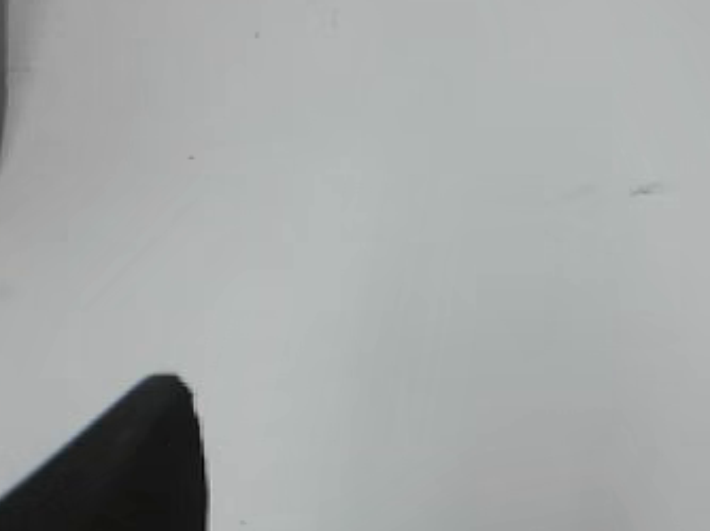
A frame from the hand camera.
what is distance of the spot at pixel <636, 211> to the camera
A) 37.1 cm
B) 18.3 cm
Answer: A
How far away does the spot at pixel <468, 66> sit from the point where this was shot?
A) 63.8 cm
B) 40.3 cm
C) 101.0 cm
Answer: B
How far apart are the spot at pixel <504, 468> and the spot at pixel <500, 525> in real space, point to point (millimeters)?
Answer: 18 mm
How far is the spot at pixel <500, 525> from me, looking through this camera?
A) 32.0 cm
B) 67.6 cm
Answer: A
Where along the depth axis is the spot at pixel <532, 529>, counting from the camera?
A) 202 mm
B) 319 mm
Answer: B
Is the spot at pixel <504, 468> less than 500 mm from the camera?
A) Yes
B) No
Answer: A
